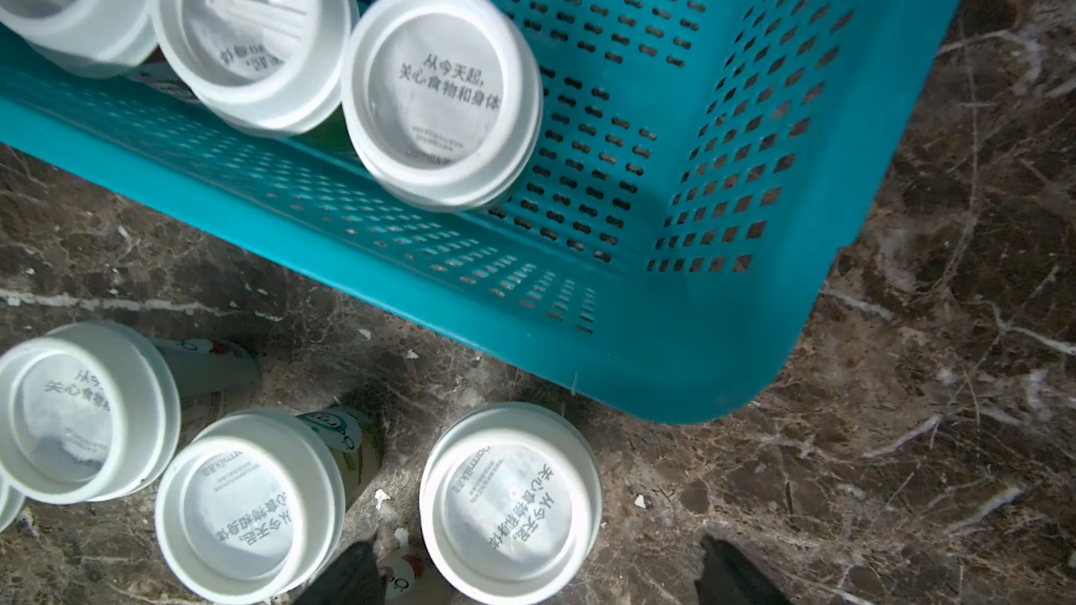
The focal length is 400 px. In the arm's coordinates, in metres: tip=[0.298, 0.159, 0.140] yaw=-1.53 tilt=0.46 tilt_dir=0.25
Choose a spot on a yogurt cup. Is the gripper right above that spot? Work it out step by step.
Yogurt cup: pixel (510, 477)
Spot straight below the gripper: (552, 472)
Offset right in the picture ~ -0.017 m
Offset up in the picture ~ -0.005 m
Picture right, in the arm's axes = (cos(yaw), sin(yaw)) = (cos(-1.53), sin(-1.53)) = (0.041, -0.999)
Picture up, in the arm's axes = (-sin(yaw), cos(yaw)) = (0.999, 0.041)
Move = offset right * picture right + offset up * picture up = -0.017 * (0.041, -0.999) + (-0.005) * (0.999, 0.041) = (-0.006, 0.017) m
New position = tip + move = (0.298, 0.159) + (-0.006, 0.017) = (0.292, 0.176) m
Length of the move = sqrt((-0.006)**2 + 0.017**2) = 0.018 m
Lined up (within 0.02 m)? 0.018 < 0.02, so yes
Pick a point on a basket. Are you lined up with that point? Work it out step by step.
Basket: pixel (733, 80)
Spot straight below the gripper: (552, 472)
Offset right in the picture ~ 0.077 m
Offset up in the picture ~ 0.151 m
Picture right, in the arm's axes = (cos(yaw), sin(yaw)) = (cos(-1.53), sin(-1.53)) = (0.041, -0.999)
Picture up, in the arm's axes = (-sin(yaw), cos(yaw)) = (0.999, 0.041)
Move = offset right * picture right + offset up * picture up = 0.077 * (0.041, -0.999) + 0.151 * (0.999, 0.041) = (0.154, -0.071) m
New position = tip + move = (0.298, 0.159) + (0.154, -0.071) = (0.452, 0.088) m
Length of the move = sqrt(0.154**2 + (-0.071)**2) = 0.170 m
Lined up (within 0.02 m)? 0.170 >= 0.02, so no
